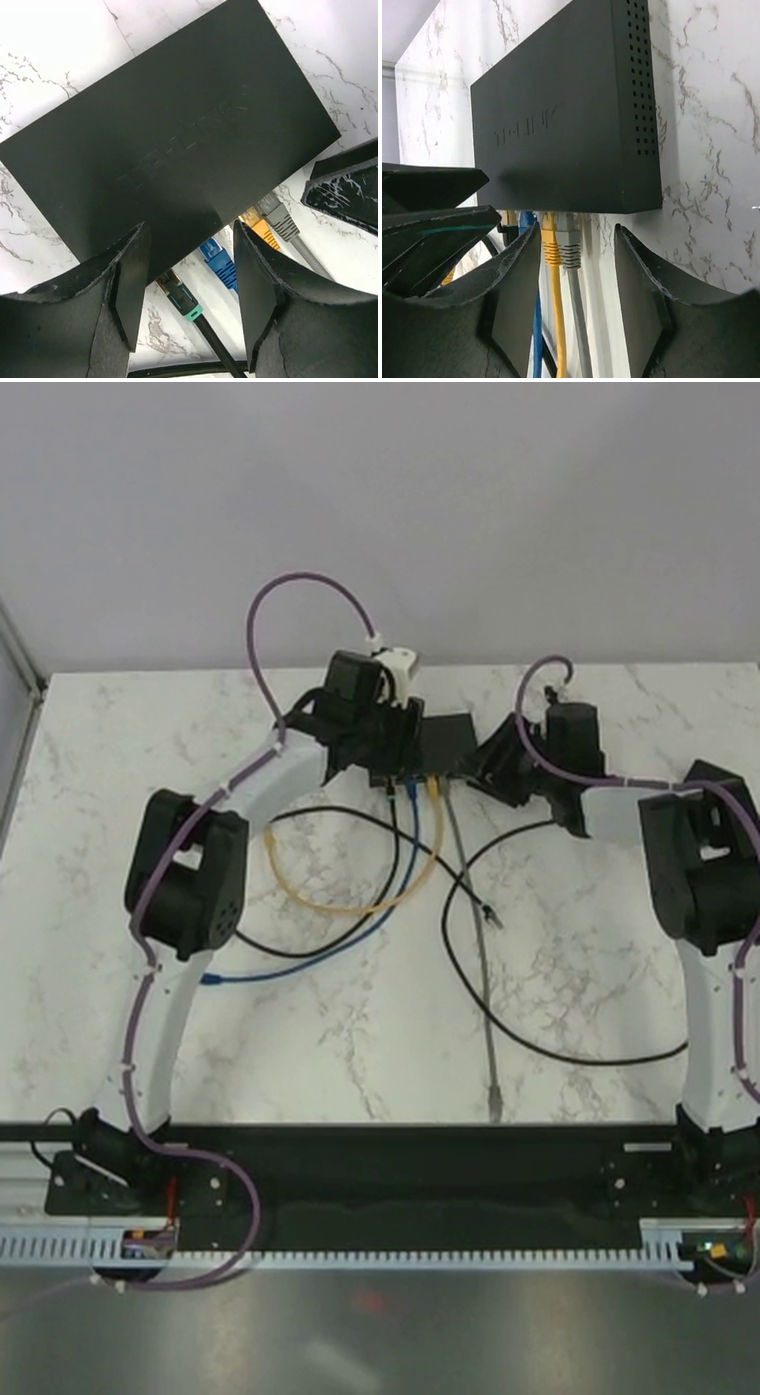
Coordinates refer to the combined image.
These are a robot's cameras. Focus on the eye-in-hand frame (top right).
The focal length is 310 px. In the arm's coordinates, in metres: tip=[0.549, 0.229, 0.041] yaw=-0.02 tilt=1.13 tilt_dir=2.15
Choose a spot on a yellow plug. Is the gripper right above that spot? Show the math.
Yellow plug: at (550, 241)
Where the gripper would land: (614, 227)
Error right in the image ≈ -0.036 m
Error up in the image ≈ -0.011 m
Image right, in the arm's axes = (cos(yaw), sin(yaw)) = (cos(-0.02), sin(-0.02)) = (1.000, -0.020)
Image up, in the arm's axes = (-sin(yaw), cos(yaw)) = (0.020, 1.000)
Move = error right × image right + error up × image up = -0.036 × (1.000, -0.020) + (-0.011) × (0.020, 1.000) = (-0.036, -0.010) m
New position = tip + move = (0.549, 0.229) + (-0.036, -0.010) = (0.513, 0.219) m
Length of the move = √((-0.036)² + (-0.010)²) = 0.037 m
Lined up (within 0.02 m)? 0.037 ≥ 0.02, so no
